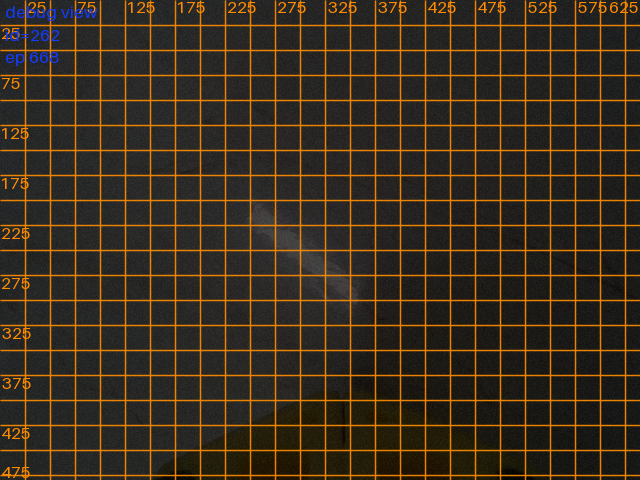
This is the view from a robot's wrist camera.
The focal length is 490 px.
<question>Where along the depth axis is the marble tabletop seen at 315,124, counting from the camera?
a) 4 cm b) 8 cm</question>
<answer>b</answer>
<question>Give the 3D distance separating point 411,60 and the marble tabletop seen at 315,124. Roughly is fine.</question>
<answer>2 cm</answer>
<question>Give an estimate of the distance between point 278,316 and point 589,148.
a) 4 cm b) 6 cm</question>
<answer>b</answer>
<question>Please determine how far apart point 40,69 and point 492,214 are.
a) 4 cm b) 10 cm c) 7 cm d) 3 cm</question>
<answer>b</answer>
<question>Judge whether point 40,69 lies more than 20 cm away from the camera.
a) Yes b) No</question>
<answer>b</answer>
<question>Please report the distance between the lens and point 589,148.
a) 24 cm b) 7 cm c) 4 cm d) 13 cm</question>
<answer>b</answer>
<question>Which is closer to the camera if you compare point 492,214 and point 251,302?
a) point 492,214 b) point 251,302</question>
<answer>a</answer>
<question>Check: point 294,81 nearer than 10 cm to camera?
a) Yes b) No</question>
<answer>a</answer>
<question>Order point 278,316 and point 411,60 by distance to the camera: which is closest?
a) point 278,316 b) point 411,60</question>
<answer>b</answer>
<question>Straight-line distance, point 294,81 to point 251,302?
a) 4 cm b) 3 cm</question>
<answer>a</answer>
